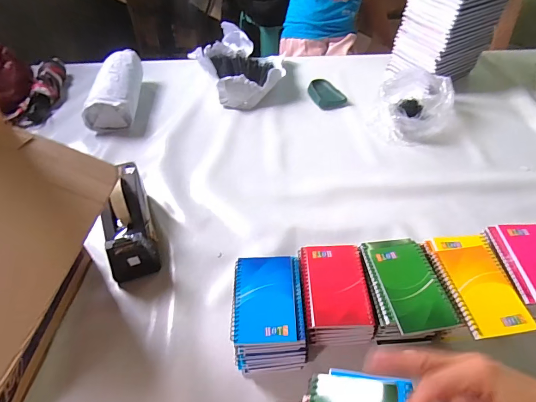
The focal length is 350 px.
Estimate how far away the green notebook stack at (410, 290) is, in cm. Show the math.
Edges: (403, 238), (420, 339)
True size ≈ 15.3 cm
Size in pixels = sqrt((420 - 403)^2 + (339 - 238)^2) = 102 px
Distance = focal length * true size / size in pixels = 350 * 15.3 / 102 = 52.5 cm
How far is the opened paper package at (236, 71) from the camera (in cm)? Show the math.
Edges: (198, 47), (254, 107)
True size ≈ 23.2 cm
Size in pixels = sqrt((254 - 198)^2 + (107 - 47)^2) = 82 px
Distance = focal length * true size / size in pixels = 350 * 23.2 / 82 = 99.0 cm
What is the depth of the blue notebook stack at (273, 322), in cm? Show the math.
Edges: (262, 257), (271, 370)
True size ≈ 16.7 cm
Size in pixels = sqrt((271 - 262)^2 + (370 - 257)^2) = 113 px
Distance = focal length * true size / size in pixels = 350 * 16.7 / 113 = 51.7 cm
